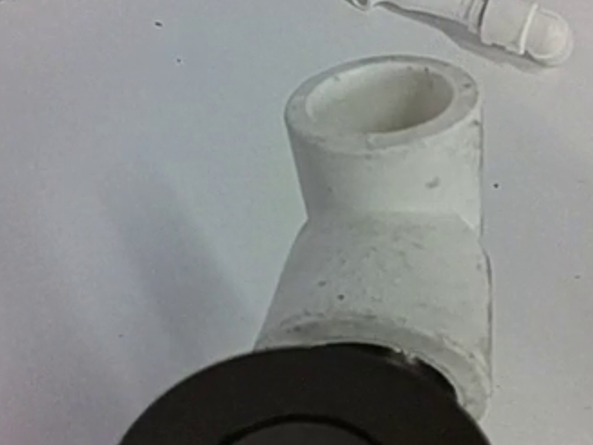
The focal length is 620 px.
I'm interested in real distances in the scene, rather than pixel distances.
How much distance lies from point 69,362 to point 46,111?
0.533ft

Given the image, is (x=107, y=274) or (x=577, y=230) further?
(x=577, y=230)

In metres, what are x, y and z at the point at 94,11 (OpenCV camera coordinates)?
(-0.145, -0.147, 0.403)

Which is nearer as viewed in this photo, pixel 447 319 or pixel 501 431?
pixel 447 319

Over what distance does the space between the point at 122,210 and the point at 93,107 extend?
0.079 meters

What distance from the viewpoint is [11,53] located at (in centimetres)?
37.7

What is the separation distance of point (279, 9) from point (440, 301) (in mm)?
362

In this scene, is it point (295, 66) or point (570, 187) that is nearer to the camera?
point (570, 187)

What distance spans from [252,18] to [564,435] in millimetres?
318

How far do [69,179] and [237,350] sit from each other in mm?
135

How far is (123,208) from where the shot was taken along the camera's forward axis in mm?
313

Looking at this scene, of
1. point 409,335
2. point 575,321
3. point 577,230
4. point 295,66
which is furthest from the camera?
point 295,66

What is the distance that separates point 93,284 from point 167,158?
84 millimetres

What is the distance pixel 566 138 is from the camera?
1.159ft

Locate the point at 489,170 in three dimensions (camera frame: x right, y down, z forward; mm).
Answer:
(107, -28, 330)

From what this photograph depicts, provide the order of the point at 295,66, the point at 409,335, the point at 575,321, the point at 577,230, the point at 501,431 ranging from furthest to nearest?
1. the point at 295,66
2. the point at 577,230
3. the point at 575,321
4. the point at 501,431
5. the point at 409,335

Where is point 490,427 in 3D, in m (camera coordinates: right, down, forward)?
(0.085, 0.092, 0.254)

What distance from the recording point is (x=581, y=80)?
0.385 m

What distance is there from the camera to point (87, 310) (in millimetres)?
280

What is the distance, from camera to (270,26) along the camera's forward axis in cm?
39.7

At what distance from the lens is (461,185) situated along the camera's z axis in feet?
0.314

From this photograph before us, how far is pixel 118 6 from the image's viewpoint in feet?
1.331

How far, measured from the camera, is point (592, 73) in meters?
0.390
